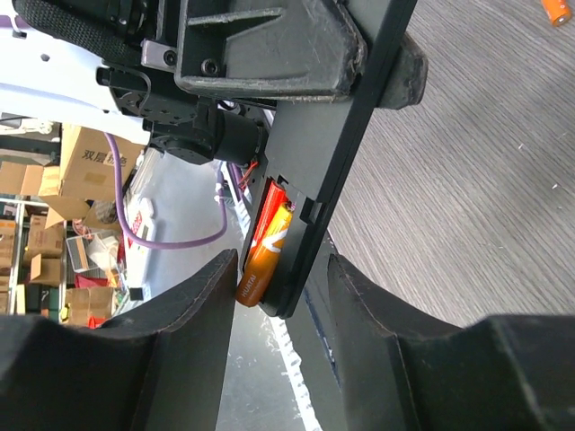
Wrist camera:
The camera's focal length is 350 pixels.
How much approach distance remains between the fingertips and the slim orange cylindrical battery located at (555, 13)?

About 15.6 cm.

left shift needed to align gripper with the slim orange cylindrical battery located at (555, 13)? Write 1 for yes and 0 for no.

0

